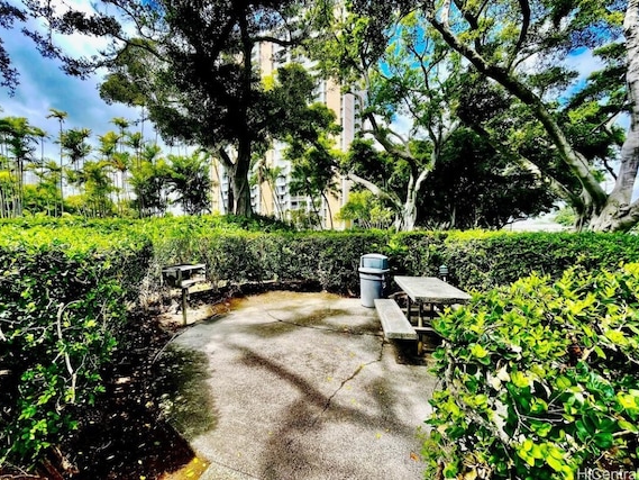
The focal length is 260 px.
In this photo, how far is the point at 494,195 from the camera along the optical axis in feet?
60.9

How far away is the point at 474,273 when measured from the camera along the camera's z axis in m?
5.69

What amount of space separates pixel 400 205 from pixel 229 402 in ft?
46.2

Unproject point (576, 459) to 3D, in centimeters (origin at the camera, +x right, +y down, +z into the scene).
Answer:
(68, 58, 72)

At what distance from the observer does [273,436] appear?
6.84ft

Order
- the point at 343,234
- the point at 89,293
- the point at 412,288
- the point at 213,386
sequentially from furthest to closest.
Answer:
the point at 343,234
the point at 412,288
the point at 213,386
the point at 89,293

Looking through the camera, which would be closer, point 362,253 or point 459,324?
point 459,324

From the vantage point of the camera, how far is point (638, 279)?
4.85 feet

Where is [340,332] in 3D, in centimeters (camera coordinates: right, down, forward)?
(33, 147, 422)

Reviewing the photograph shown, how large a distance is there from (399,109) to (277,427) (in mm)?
14663

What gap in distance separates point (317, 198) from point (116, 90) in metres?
16.1

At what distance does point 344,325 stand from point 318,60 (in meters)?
11.8

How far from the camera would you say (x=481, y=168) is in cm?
1661

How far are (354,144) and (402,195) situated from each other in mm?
5157

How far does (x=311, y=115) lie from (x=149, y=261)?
10.5 metres

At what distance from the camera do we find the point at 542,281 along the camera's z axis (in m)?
1.72

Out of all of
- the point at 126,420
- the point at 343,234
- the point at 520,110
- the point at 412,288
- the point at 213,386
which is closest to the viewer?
the point at 126,420

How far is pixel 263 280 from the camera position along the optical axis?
273 inches

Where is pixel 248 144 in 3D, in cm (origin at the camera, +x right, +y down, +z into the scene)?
(-347, -462, 1266)

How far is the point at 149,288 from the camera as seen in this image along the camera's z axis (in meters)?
4.60

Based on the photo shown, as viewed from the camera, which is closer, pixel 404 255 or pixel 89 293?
pixel 89 293

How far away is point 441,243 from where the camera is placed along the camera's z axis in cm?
639

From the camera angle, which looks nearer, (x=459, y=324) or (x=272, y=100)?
(x=459, y=324)
